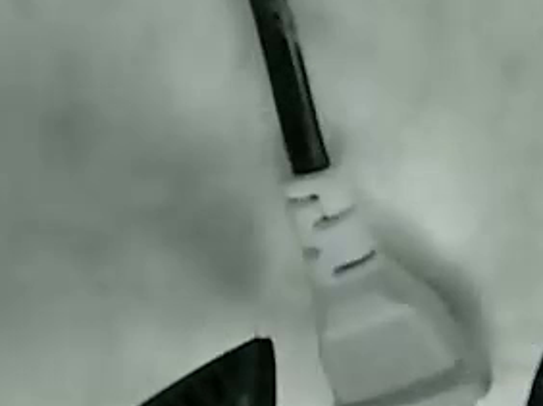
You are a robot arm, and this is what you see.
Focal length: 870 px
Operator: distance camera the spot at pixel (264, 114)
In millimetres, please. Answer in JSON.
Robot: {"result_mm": 128}
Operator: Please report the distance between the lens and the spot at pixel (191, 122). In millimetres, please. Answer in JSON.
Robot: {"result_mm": 129}
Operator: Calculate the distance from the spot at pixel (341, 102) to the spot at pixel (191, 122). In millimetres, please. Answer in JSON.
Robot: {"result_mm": 22}
